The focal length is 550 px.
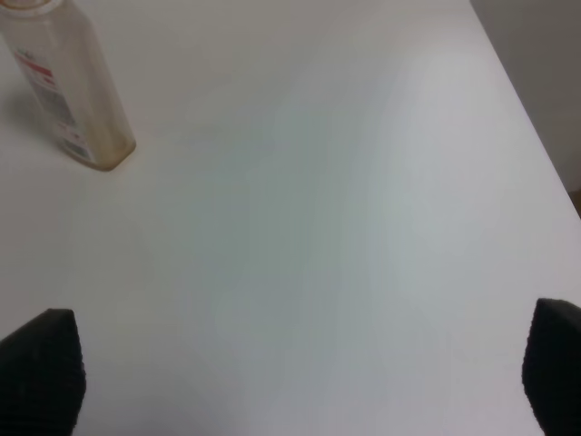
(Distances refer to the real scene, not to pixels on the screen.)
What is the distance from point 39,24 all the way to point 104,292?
168 mm

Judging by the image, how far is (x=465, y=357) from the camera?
1.096 feet

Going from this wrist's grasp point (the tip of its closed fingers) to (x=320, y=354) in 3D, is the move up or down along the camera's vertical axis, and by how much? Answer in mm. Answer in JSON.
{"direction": "down", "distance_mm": 51}

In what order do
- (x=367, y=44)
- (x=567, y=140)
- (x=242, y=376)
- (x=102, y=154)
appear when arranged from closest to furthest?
(x=242, y=376)
(x=102, y=154)
(x=367, y=44)
(x=567, y=140)

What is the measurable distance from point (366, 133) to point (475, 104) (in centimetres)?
9.8

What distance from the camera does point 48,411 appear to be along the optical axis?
10.3 centimetres

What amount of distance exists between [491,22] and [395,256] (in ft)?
1.88

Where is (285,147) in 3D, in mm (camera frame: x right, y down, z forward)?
(-2, -59, 436)

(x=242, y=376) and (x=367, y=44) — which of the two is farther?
(x=367, y=44)

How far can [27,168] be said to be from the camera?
0.43 metres

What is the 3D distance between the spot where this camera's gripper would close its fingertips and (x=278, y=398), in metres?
0.21

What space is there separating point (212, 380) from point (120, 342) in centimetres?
6.4

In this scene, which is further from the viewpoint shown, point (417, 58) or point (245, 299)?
point (417, 58)

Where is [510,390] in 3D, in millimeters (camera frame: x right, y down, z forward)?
(130, 98, 322)

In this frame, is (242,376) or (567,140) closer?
(242,376)

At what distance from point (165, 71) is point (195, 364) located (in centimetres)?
27.6

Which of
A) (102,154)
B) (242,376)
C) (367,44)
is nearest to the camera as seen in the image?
(242,376)

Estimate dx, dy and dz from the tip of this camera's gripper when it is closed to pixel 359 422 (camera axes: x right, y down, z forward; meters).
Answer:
(0.036, 0.084, 0.193)

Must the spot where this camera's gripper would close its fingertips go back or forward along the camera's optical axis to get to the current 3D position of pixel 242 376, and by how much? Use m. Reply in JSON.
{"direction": "forward", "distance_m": 0.209}

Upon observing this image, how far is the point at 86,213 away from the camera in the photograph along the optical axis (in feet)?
1.32

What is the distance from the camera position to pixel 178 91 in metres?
0.47

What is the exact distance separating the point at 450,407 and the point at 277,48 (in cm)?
34.3

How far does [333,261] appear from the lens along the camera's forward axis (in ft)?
1.23

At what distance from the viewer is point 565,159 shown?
1061 mm

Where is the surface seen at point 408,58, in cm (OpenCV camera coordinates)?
(10.8, -14.6, 49.5)

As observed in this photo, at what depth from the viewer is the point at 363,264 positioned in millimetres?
373

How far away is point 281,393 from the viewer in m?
0.32
